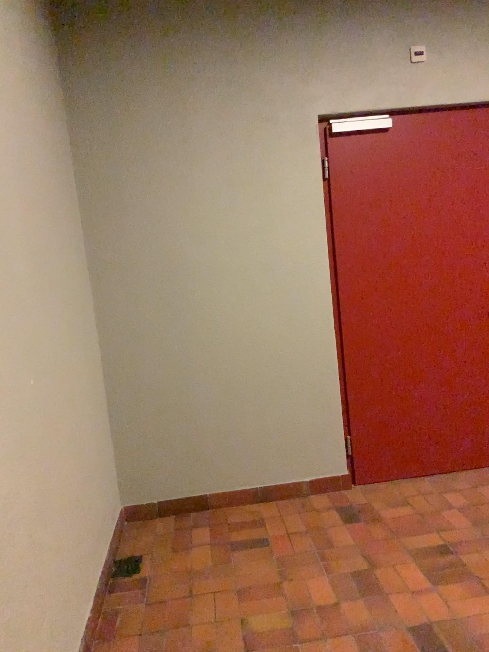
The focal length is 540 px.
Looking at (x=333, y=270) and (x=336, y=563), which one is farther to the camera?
(x=333, y=270)

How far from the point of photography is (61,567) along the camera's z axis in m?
1.89

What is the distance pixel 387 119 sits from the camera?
3.07 m

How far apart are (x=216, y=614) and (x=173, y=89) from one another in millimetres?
2574

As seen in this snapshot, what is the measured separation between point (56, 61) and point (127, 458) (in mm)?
2162

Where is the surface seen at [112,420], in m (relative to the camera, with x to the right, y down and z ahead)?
(-0.75, 0.58, 3.08)

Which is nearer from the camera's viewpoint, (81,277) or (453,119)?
(81,277)

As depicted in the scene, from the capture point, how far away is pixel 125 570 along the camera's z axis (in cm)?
259

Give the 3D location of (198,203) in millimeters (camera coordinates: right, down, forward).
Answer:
(-249, -642, 3018)

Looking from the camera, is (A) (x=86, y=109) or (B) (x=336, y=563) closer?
(B) (x=336, y=563)

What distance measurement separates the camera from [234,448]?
319cm

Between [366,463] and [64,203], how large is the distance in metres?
2.27

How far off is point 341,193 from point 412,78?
2.45 feet

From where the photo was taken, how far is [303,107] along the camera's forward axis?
3018mm

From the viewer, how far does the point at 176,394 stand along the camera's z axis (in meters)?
3.12

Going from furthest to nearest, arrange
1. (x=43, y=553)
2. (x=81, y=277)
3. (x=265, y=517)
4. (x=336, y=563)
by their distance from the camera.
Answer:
(x=265, y=517) → (x=81, y=277) → (x=336, y=563) → (x=43, y=553)

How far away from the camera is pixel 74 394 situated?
7.60 feet

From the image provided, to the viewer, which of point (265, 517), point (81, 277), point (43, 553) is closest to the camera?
point (43, 553)

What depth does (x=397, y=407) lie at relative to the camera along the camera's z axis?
329 centimetres

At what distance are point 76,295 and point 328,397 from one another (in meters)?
1.55

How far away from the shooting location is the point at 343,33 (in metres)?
2.99

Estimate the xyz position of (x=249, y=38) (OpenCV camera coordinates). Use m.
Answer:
(0.03, -1.53, 2.95)

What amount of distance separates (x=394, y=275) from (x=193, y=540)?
6.11ft
